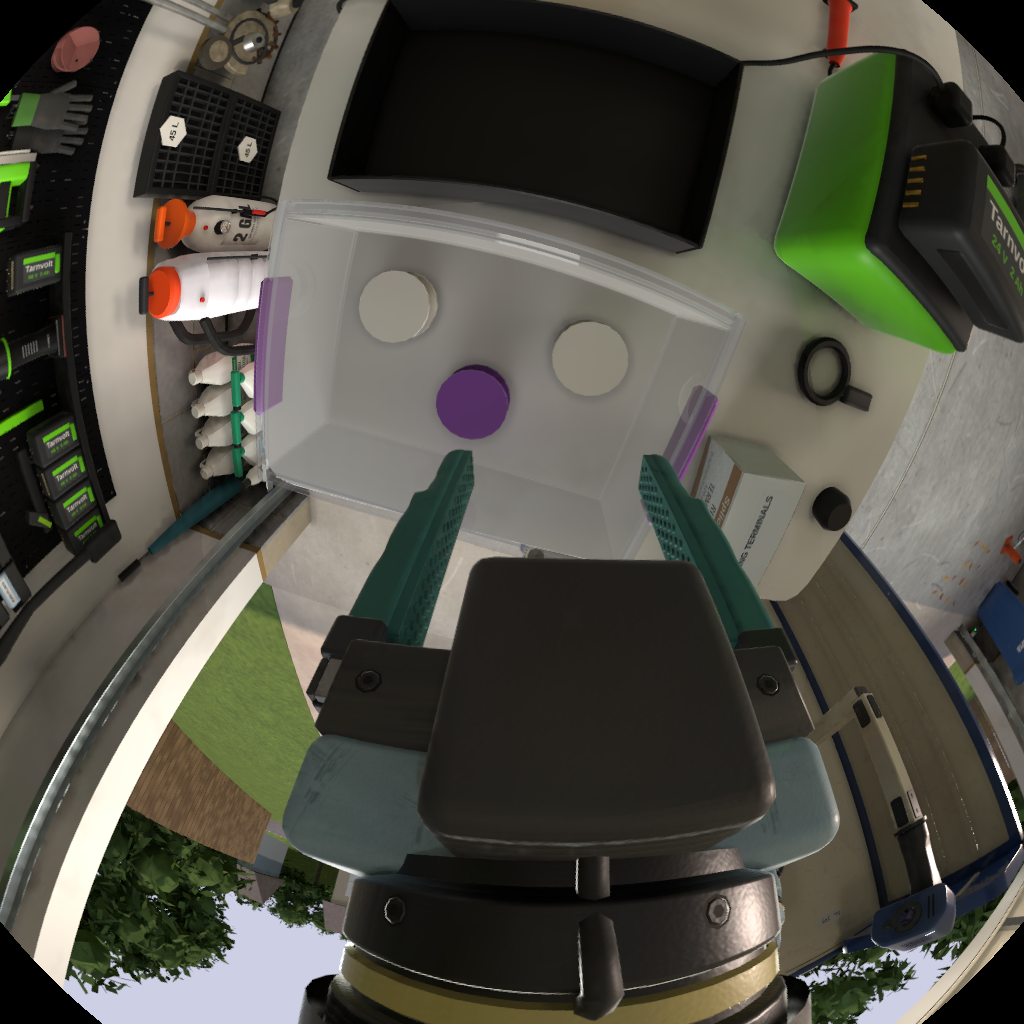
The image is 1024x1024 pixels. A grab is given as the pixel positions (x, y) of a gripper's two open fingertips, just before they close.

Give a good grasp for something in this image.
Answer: [[544, 379], [630, 330]]

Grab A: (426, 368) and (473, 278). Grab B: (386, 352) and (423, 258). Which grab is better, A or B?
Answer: B

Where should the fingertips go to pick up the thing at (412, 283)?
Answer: [[396, 258], [409, 352]]

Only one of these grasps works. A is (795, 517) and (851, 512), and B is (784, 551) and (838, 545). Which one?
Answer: A

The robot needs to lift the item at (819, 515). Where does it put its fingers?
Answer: [[808, 526], [846, 481]]

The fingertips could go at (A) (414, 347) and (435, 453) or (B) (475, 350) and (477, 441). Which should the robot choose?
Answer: B

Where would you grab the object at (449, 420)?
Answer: [[434, 374], [516, 421]]

